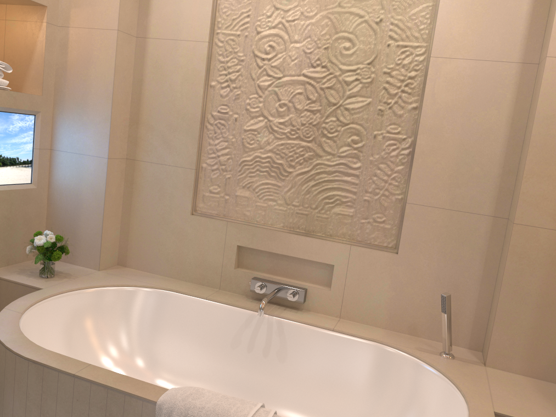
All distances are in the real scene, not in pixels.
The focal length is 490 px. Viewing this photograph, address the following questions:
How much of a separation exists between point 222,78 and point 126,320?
4.25 ft

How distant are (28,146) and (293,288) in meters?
1.54

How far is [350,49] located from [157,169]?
3.81ft

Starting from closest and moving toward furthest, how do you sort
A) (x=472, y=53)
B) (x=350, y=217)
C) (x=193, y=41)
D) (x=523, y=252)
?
(x=523, y=252) < (x=472, y=53) < (x=350, y=217) < (x=193, y=41)

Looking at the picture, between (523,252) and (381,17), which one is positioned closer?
(523,252)

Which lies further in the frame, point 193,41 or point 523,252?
point 193,41

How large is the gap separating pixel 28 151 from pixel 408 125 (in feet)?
6.22

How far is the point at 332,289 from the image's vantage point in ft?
7.66

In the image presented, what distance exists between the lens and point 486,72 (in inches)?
80.0

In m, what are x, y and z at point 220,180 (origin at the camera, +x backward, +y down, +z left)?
(-2.50, -0.14, 0.30)

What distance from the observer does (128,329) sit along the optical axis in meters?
2.40

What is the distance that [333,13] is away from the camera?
2.24m

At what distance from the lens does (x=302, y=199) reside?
237cm

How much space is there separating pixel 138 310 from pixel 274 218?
82 cm

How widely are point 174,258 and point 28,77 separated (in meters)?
1.21

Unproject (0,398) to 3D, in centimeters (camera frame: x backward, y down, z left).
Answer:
(-171, 66, 97)

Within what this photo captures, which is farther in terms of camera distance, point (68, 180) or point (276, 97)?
point (68, 180)

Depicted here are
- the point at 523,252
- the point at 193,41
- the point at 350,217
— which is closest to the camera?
the point at 523,252

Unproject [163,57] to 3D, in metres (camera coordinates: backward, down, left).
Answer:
(-2.51, -0.78, 0.59)

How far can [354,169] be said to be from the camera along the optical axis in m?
2.27

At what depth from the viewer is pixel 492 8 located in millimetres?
2001

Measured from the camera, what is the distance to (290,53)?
232 centimetres

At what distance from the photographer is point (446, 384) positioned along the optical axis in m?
1.85
